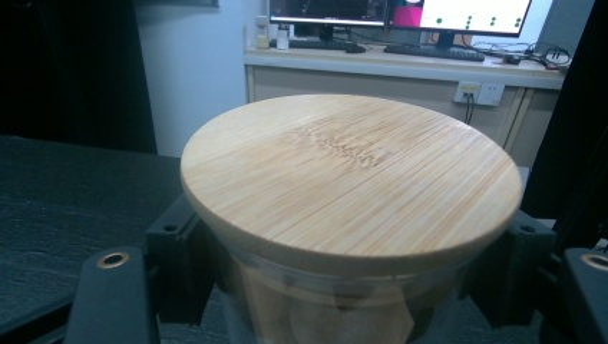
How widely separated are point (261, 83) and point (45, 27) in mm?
856

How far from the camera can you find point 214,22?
1384 mm

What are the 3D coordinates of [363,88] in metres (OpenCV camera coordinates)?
(0.267, -0.372, 1.386)

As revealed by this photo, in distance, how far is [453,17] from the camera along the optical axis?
1.426 m

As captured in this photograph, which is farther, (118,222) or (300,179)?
(118,222)

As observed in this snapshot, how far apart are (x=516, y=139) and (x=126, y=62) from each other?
5.769 feet

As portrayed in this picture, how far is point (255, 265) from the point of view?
0.188ft

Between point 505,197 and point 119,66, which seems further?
point 119,66

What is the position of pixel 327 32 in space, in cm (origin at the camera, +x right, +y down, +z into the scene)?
(12.1, -69.9, 155.8)

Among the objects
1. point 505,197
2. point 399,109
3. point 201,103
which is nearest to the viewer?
point 505,197

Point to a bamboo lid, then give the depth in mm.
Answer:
(352, 178), 66 mm

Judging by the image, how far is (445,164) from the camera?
71 mm

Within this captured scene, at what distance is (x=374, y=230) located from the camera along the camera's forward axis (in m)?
0.053

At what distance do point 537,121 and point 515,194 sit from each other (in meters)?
1.561

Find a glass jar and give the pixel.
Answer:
[316,301]

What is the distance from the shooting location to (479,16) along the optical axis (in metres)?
1.405

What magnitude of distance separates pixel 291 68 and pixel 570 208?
122.6 cm

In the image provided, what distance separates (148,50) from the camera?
58.95 inches

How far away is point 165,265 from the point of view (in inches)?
2.73
